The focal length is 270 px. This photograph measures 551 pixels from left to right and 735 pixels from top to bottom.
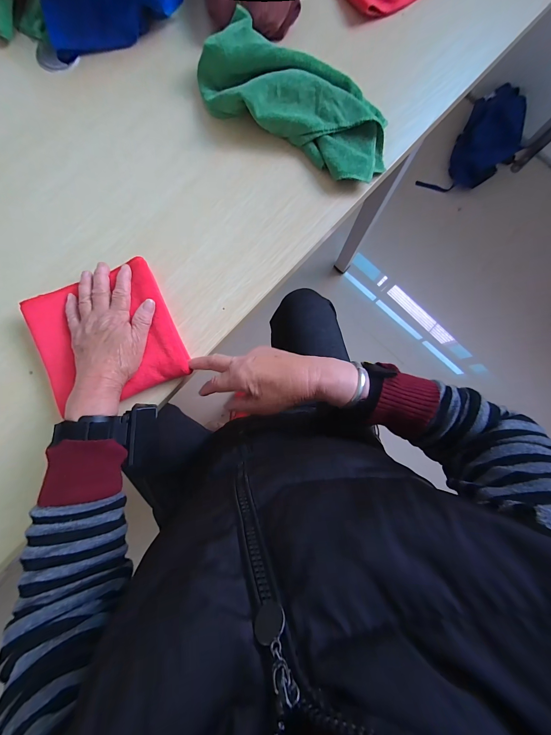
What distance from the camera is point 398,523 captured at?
14.7 cm

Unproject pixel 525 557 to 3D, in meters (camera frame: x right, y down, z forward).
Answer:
(0.111, 0.085, 0.124)

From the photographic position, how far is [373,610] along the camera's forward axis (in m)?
0.128

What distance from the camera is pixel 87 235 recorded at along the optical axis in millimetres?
391

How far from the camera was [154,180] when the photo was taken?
1.292ft

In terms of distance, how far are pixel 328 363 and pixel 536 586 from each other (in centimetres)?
20.8

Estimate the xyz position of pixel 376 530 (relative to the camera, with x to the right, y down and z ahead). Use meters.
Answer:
(0.053, 0.087, 0.147)

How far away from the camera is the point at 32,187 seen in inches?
15.57

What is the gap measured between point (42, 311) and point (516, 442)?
0.535 meters

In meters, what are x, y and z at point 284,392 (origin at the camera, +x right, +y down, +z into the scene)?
(0.009, 0.025, 0.283)

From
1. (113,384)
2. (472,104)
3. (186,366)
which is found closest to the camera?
(113,384)

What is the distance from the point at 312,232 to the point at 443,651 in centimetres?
41.2

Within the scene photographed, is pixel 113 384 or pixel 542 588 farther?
pixel 113 384

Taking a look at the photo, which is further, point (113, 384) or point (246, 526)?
point (113, 384)

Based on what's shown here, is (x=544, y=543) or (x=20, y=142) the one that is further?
(x=20, y=142)

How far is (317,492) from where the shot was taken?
0.184 metres

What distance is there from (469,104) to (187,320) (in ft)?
6.339

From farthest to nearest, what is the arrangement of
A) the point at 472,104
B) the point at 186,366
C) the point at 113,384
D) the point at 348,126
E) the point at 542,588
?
the point at 472,104 > the point at 348,126 > the point at 186,366 > the point at 113,384 > the point at 542,588

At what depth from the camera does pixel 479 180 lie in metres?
1.306

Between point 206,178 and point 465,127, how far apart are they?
1.689 meters

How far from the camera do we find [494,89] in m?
1.326

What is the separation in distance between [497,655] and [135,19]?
30.50 inches

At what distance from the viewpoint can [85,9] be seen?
0.397m
